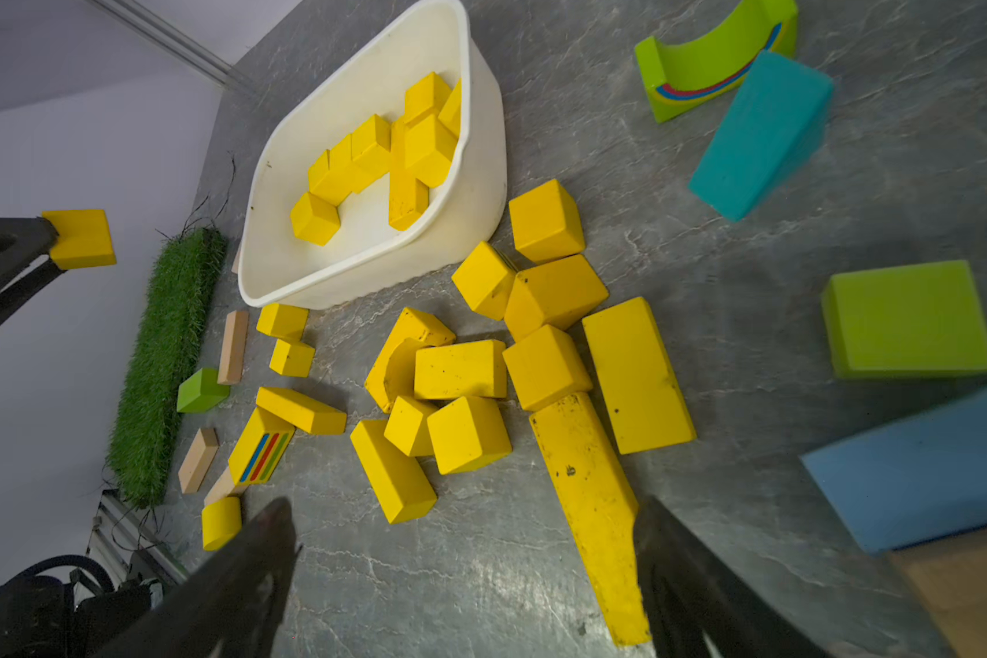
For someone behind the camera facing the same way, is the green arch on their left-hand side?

no

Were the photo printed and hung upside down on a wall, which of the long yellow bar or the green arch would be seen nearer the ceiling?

the long yellow bar

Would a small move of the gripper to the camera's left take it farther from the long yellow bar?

yes

